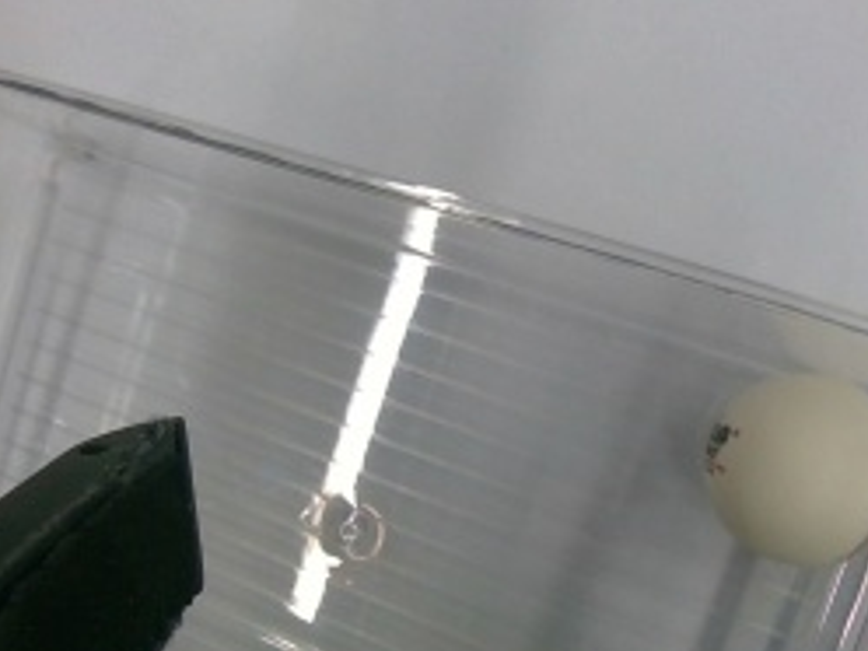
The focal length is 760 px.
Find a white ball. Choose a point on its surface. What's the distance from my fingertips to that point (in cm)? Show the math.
Where the fingertips would meet: pixel (565, 446), depth ≈ 11.4 cm
White ball: pixel (803, 446), depth ≈ 14.6 cm
Ahead = object depth - fingertip depth = 14.6 - 11.4 = 3.2 cm
Right of the fingertips ≈ 4.9 cm
Down from the fingertips ≈ 0.2 cm
Straight-line distance = sqrt(ahead^2 + right^2 + down^2) = sqrt(3.2^2 + 4.9^2 + 0.2^2) = 5.9 cm
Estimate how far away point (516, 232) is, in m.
0.205
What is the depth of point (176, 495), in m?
0.082
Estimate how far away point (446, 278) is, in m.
0.209
